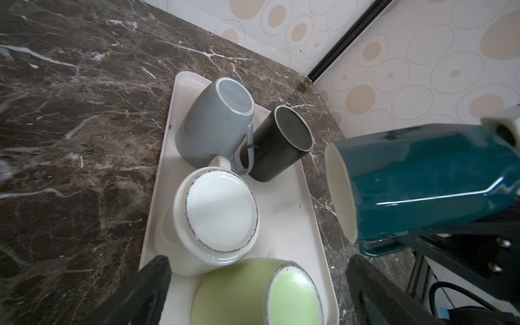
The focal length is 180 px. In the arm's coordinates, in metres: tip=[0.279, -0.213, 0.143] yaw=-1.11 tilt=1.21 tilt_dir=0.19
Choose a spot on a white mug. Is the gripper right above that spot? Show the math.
White mug: pixel (206, 227)
Going straight down, the gripper lands at: (178, 290)
Error right in the image ≈ -0.010 m (measured parallel to the ground, though from here the point appears right of the landing spot)
Error up in the image ≈ 0.033 m
Image right, in the arm's axes = (cos(yaw), sin(yaw)) = (cos(-1.11), sin(-1.11)) = (0.445, -0.896)
Image up, in the arm's axes = (-sin(yaw), cos(yaw)) = (0.896, 0.445)
Move = error right × image right + error up × image up = -0.010 × (0.445, -0.896) + 0.033 × (0.896, 0.445) = (0.025, 0.024) m
Target = tip + move = (0.279, -0.213) + (0.025, 0.024) = (0.304, -0.189) m
Length of the move = √(0.025² + 0.024²) = 0.035 m
Lined up (within 0.02 m)? 0.035 ≥ 0.02, so no
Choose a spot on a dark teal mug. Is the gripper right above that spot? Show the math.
Dark teal mug: pixel (416, 179)
Going straight down, the gripper lands at: (178, 290)
Error right in the image ≈ 0.083 m
Error up in the image ≈ 0.047 m
Image right, in the arm's axes = (cos(yaw), sin(yaw)) = (cos(-1.11), sin(-1.11)) = (0.445, -0.896)
Image up, in the arm's axes = (-sin(yaw), cos(yaw)) = (0.896, 0.445)
Move = error right × image right + error up × image up = 0.083 × (0.445, -0.896) + 0.047 × (0.896, 0.445) = (0.079, -0.053) m
Target = tip + move = (0.279, -0.213) + (0.079, -0.053) = (0.358, -0.266) m
Length of the move = √(0.079² + (-0.053)²) = 0.095 m
Lined up (within 0.02 m)? 0.095 ≥ 0.02, so no
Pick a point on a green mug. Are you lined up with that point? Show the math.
Green mug: pixel (259, 291)
Going straight down, the gripper lands at: (178, 290)
Error right in the image ≈ 0.029 m
Error up in the image ≈ -0.007 m
Image right, in the arm's axes = (cos(yaw), sin(yaw)) = (cos(-1.11), sin(-1.11)) = (0.445, -0.896)
Image up, in the arm's axes = (-sin(yaw), cos(yaw)) = (0.896, 0.445)
Move = error right × image right + error up × image up = 0.029 × (0.445, -0.896) + (-0.007) × (0.896, 0.445) = (0.007, -0.029) m
Target = tip + move = (0.279, -0.213) + (0.007, -0.029) = (0.286, -0.242) m
Length of the move = √(0.007² + (-0.029)²) = 0.030 m
Lined up (within 0.02 m)? 0.030 ≥ 0.02, so no
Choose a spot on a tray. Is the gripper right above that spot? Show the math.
Tray: pixel (289, 239)
Going straight down, the gripper lands at: (178, 290)
Error right in the image ≈ 0.159 m
Error up in the image ≈ 0.069 m
Image right, in the arm's axes = (cos(yaw), sin(yaw)) = (cos(-1.11), sin(-1.11)) = (0.445, -0.896)
Image up, in the arm's axes = (-sin(yaw), cos(yaw)) = (0.896, 0.445)
Move = error right × image right + error up × image up = 0.159 × (0.445, -0.896) + 0.069 × (0.896, 0.445) = (0.133, -0.112) m
Target = tip + move = (0.279, -0.213) + (0.133, -0.112) = (0.412, -0.325) m
Length of the move = √(0.133² + (-0.112)²) = 0.174 m
Lined up (within 0.02 m)? 0.174 ≥ 0.02, so no
